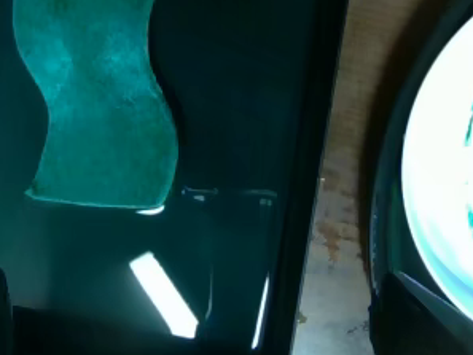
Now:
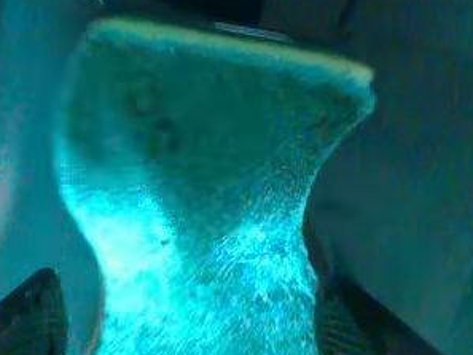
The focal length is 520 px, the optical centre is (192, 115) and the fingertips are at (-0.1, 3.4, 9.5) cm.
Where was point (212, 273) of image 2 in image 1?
[96, 79]
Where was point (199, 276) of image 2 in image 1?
[90, 81]
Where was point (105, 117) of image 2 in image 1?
[32, 1]
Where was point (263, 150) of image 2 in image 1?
[110, 7]
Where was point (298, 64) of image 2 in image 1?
out of view
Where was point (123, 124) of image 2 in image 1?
[40, 2]
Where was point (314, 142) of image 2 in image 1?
out of view
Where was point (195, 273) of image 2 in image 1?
[87, 80]
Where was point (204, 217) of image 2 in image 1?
[85, 44]
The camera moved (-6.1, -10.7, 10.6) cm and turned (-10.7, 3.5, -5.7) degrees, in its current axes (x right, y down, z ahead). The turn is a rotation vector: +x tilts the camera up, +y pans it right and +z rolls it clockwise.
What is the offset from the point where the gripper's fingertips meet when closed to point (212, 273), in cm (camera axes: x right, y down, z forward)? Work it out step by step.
In image 1: (96, 79)
Lens distortion: small
Without the rotation = (96, 79) rotated by (10.7, -3.5, 5.7) degrees = (68, -34)
Disparity in y = -34 - 273 = -307 px
Pixels from centre = -34 - 115 = -149 px
Depth = (focal length · move down - pixels from centre · move ahead) / disparity = (520 · (-10.7) - (-149) · 10.6) / (-307) = (-5564 - (-1579.4)) / (-307) = -3984.6 / (-307) = 13.0 cm
Right of the camera = (x - centre x) · depth / focal length = (212 - 192) · 13.0 / 520 = 0.5 cm
Down from the camera = (y - centre y) · depth / focal length = (273 - 115) · 13.0 / 520 = 4.0 cm
Offset = (right, down, depth) - fingertips = (0.5, 4.0, 13.0) - (-0.1, 3.4, 9.5) = (0.6, 0.6, 3.5) cm
Would the fingertips close on that exact spot? no
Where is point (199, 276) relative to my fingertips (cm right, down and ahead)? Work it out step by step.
In image 1: (90, 81)
Lens distortion: small
Without the rotation = (90, 81) rotated by (10.7, -3.5, 5.7) degrees = (62, -32)
Disparity in y = -32 - 276 = -308 px
Pixels from centre = -32 - 115 = -147 px
Depth = (focal length · move down - pixels from centre · move ahead) / disparity = (520 · (-10.7) - (-147) · 10.6) / (-308) = (-5564 - (-1558.2)) / (-308) = -4005.8 / (-308) = 13.0 cm
Right of the camera = (x - centre x) · depth / focal length = (199 - 192) · 13.0 / 520 = 0.2 cm
Down from the camera = (y - centre y) · depth / focal length = (276 - 115) · 13.0 / 520 = 4.0 cm
Offset = (right, down, depth) - fingertips = (0.2, 4.0, 13.0) - (-0.1, 3.4, 9.5) = (0.3, 0.6, 3.5) cm
Would the fingertips close on that exact spot? no
